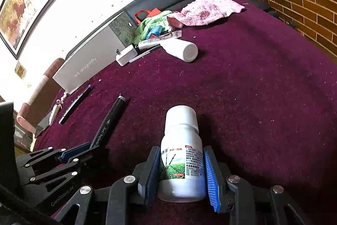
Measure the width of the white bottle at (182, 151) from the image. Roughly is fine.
About 3 cm.

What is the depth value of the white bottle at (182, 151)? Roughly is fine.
It's roughly 10 cm from the lens.

